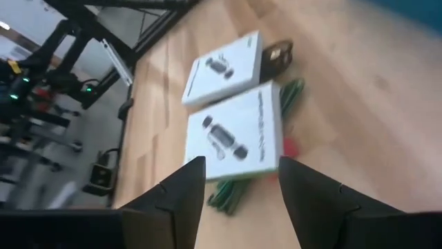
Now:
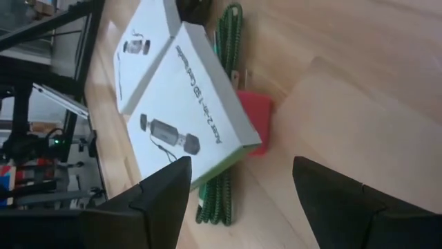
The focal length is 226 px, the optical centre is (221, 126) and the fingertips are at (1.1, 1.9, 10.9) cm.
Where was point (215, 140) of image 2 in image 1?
[259, 157]
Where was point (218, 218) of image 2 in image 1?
[223, 209]
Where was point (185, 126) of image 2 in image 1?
[241, 140]
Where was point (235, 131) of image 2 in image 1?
[276, 159]
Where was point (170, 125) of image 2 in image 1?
[231, 133]
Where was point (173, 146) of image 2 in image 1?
[226, 148]
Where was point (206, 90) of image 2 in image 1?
[268, 127]
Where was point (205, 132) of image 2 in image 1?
[255, 150]
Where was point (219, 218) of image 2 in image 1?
[224, 208]
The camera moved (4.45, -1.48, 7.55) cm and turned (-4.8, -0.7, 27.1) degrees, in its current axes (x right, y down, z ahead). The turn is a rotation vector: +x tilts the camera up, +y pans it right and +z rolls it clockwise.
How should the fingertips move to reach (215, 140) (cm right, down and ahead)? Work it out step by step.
Match in image 1: (259, 157)
Lens distortion: small
With the camera's turn undone = (259, 157) rotated by (4.8, 0.7, -27.1) degrees = (267, 117)
Shift in x = 267 − 215 = 52 px
Pixels from centre = 267 − 221 = 46 px
Depth = (focal length × move right − pixels from centre × move ahead) ÷ shift = (226 × 4.45 − 46 × 7.55) ÷ 52 = (1005.7 − 347.3) ÷ 52 = 658.4 ÷ 52 = 12.7 cm
Right of the camera = (x − centre x) × depth ÷ focal length = (215 − 221) × 12.7 ÷ 226 = -0.3 cm
Down from the camera = (y − centre y) × depth ÷ focal length = (140 − 126) × 12.7 ÷ 226 = 0.8 cm
Offset = (right, down, depth) − fingertips = (-0.3, 0.8, 12.7) − (1.1, 1.9, 10.9) = (-1.4, -1.1, 1.8) cm
Between the fingers? no
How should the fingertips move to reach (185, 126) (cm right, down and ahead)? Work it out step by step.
Match in image 1: (241, 140)
Lens distortion: small
With the camera's turn undone = (241, 140) rotated by (4.8, 0.7, -27.1) degrees = (243, 110)
Shift in x = 243 − 185 = 58 px
Pixels from centre = 243 − 221 = 22 px
Depth = (focal length × move right − pixels from centre × move ahead) ÷ shift = (226 × 4.45 − 22 × 7.55) ÷ 58 = (1005.7 − 166.1) ÷ 58 = 839.6 ÷ 58 = 14.5 cm
Right of the camera = (x − centre x) × depth ÷ focal length = (185 − 221) × 14.5 ÷ 226 = -2.3 cm
Down from the camera = (y − centre y) × depth ÷ focal length = (126 − 126) × 14.5 ÷ 226 = 0.0 cm
Offset = (right, down, depth) − fingertips = (-2.3, 0.0, 14.5) − (1.1, 1.9, 10.9) = (-3.4, -1.9, 3.6) cm
Between the fingers? no
